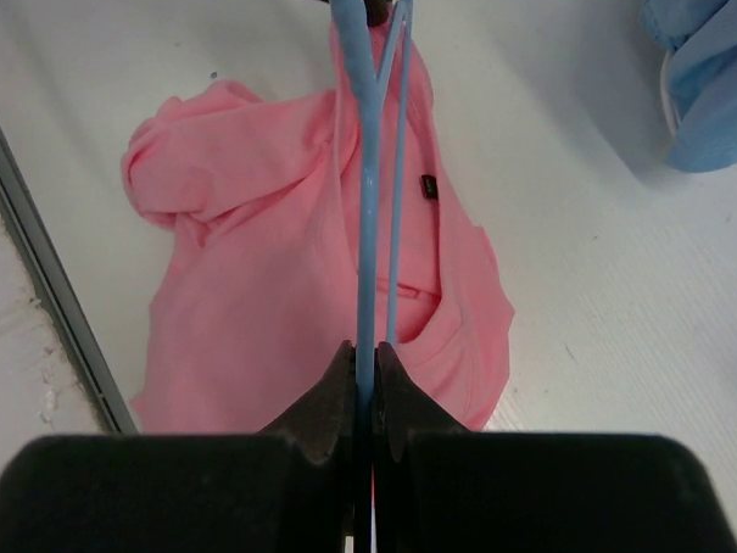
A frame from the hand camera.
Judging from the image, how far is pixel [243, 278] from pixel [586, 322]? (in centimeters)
22.2 cm
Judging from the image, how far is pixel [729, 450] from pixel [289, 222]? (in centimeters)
30.9 cm
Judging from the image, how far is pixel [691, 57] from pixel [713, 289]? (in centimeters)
15.4 cm
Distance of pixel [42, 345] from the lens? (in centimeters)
31.7 cm
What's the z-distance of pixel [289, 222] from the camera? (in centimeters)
27.5 cm
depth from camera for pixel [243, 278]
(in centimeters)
26.9 cm
